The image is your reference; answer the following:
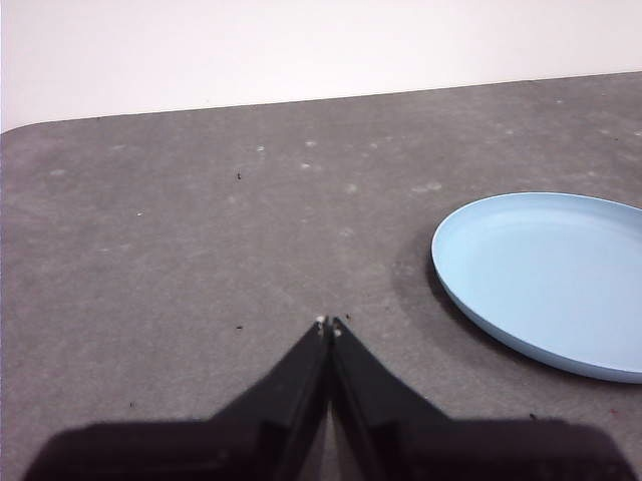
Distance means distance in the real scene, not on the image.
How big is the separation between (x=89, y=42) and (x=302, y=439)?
2.420 feet

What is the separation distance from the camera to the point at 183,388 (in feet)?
0.863

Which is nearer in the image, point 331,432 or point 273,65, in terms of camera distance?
point 331,432

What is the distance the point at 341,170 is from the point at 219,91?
1.057 feet

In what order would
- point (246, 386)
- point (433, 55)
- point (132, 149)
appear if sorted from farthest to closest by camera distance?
point (433, 55) > point (132, 149) > point (246, 386)

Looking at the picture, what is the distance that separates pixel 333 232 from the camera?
402 millimetres

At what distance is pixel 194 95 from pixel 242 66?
89 millimetres

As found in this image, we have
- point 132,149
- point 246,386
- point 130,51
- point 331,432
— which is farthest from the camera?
point 130,51

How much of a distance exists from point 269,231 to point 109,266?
5.17 inches

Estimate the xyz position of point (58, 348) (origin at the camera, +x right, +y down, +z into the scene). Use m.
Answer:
(-0.172, 0.068, 0.292)

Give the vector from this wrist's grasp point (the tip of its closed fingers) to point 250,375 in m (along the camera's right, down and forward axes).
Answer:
(-0.046, 0.053, 0.137)

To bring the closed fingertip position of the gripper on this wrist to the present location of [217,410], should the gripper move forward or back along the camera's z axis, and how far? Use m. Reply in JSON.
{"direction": "forward", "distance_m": 0.117}

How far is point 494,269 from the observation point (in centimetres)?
34.3

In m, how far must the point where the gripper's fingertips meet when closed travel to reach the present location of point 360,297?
0.196

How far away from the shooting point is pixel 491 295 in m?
0.318

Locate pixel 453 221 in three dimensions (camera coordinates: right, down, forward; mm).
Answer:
(100, -15, 364)

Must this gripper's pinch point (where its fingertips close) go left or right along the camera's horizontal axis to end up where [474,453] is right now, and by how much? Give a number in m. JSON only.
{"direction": "right", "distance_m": 0.017}

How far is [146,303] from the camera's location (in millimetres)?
328

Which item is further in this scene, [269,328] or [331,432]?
[269,328]

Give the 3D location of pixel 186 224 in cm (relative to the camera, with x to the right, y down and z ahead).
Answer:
(-13.1, -1.5, 41.9)

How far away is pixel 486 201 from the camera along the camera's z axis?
1.266ft

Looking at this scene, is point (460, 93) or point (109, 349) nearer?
point (109, 349)

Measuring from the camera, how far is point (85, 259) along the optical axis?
0.376m

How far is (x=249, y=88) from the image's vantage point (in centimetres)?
73.0

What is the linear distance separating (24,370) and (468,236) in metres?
0.321

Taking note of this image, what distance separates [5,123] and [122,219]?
0.420 metres

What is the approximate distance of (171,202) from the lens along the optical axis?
0.457 meters
